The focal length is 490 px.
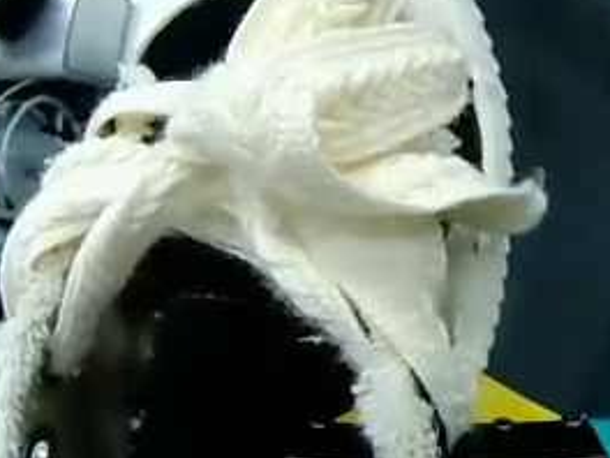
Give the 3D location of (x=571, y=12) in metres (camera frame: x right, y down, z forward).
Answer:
(0.188, -0.162, 0.296)

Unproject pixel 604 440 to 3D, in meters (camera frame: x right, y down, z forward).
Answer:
(0.209, 0.165, 0.290)

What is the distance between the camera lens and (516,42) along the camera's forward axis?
0.308 meters

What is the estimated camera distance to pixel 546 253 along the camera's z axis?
320 millimetres

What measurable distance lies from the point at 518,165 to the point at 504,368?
154 millimetres

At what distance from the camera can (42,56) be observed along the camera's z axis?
90.4cm

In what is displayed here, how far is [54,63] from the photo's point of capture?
90.0 cm

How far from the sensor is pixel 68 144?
107.2 cm

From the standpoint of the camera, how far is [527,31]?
12.04 inches

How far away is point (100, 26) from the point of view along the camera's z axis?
976mm

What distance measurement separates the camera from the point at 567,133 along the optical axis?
0.307 meters

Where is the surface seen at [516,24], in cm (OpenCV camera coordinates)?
(14.6, -14.9, 30.7)

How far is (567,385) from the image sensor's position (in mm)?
327
